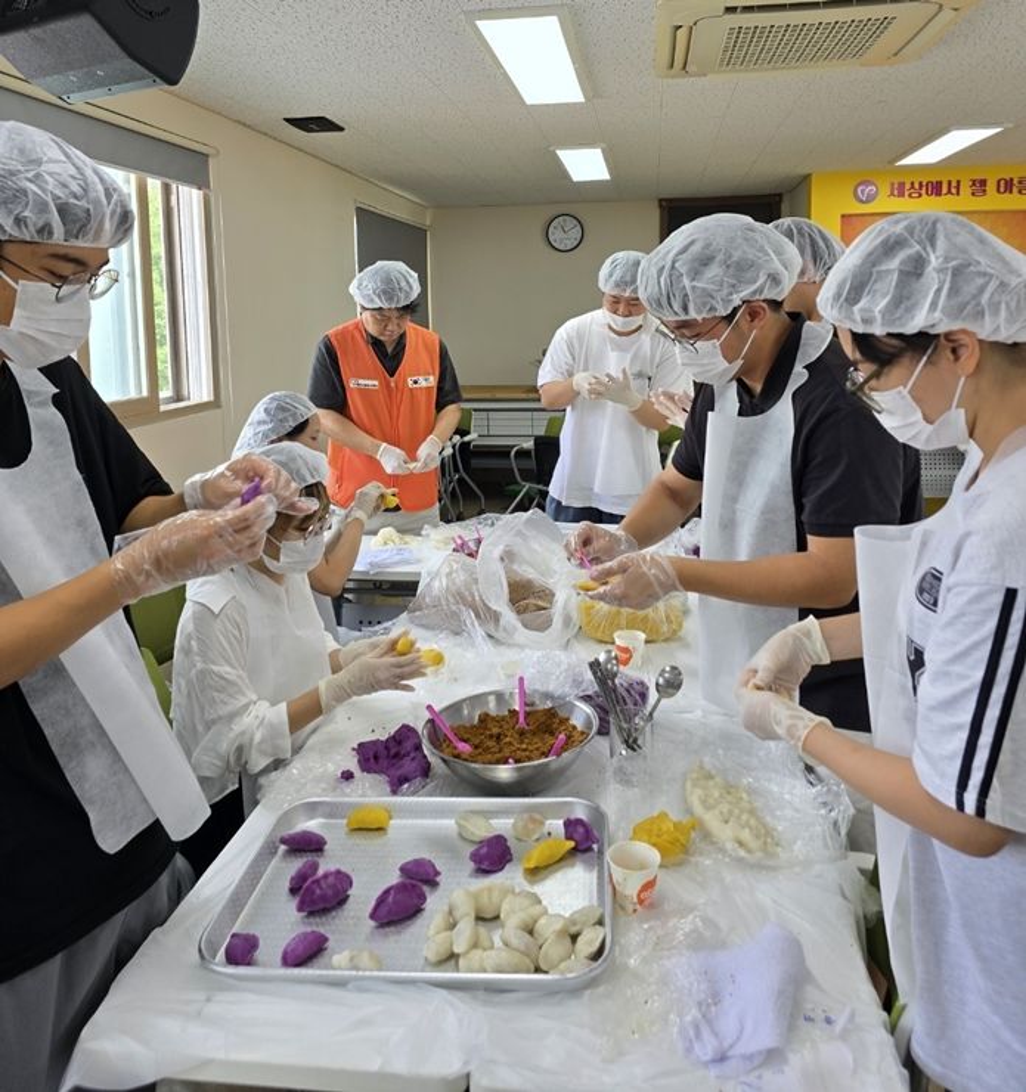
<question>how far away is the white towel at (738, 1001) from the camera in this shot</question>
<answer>1.48 meters.</answer>
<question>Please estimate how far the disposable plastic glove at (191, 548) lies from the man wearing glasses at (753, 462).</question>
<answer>1.01 meters.</answer>
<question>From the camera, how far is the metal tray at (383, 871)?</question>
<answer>1.74 meters.</answer>
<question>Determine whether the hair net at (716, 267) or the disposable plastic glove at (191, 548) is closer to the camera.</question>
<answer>The disposable plastic glove.</answer>
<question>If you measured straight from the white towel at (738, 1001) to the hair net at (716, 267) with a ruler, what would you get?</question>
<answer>1.13 meters.</answer>
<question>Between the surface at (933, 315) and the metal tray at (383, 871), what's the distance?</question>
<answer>0.98 meters.</answer>
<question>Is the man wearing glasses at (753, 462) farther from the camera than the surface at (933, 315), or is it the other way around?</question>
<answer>The man wearing glasses at (753, 462).</answer>
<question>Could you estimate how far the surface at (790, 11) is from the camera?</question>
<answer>3.12 meters.</answer>
